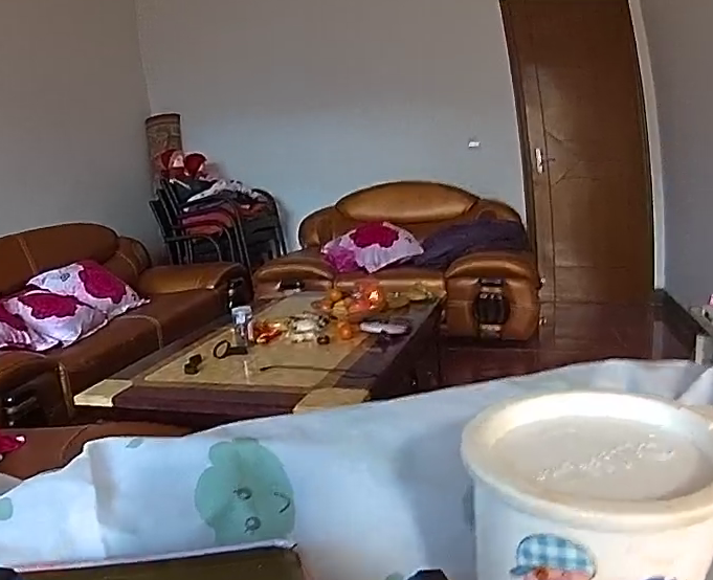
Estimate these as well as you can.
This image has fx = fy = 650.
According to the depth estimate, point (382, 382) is 1.6 meters from the camera.
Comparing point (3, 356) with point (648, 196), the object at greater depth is point (648, 196).
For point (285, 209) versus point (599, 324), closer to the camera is point (599, 324).
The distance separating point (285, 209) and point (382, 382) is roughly 3.1 meters.
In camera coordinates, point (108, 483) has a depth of 0.3 meters.
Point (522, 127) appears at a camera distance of 4.2 meters.
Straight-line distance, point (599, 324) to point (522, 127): 1.4 meters.
